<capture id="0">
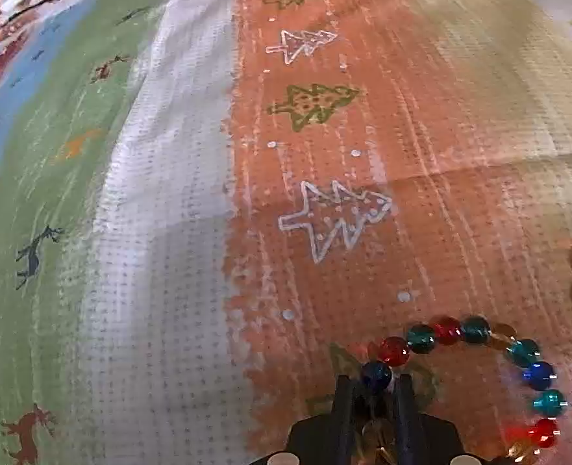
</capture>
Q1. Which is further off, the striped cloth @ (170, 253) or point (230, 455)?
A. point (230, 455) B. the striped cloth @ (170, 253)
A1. B

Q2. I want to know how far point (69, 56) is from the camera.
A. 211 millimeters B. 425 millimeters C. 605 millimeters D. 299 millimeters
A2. D

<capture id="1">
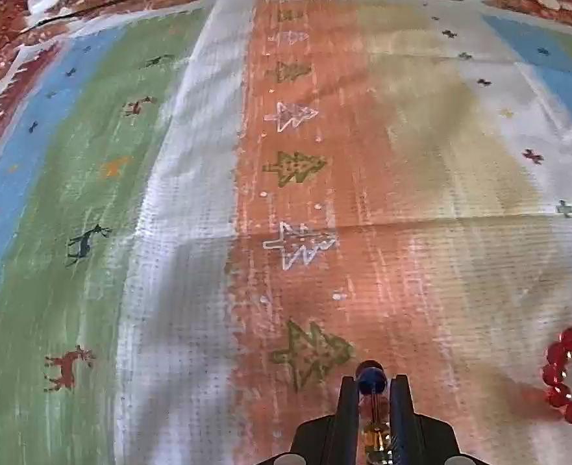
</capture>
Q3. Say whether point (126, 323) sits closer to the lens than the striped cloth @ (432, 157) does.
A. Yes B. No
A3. A

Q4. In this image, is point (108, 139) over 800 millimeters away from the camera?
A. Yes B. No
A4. B

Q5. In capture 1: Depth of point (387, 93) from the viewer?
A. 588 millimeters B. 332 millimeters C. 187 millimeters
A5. B

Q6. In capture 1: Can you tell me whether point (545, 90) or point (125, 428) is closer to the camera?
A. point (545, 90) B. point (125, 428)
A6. B

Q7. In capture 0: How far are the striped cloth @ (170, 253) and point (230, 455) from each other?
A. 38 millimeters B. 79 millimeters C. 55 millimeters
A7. B

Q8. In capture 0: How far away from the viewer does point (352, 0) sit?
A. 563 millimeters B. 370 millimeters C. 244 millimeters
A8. C

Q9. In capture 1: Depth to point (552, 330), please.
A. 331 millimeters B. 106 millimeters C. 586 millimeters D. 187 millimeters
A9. D

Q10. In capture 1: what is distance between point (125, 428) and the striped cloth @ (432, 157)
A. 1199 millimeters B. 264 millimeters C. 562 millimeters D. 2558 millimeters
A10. B

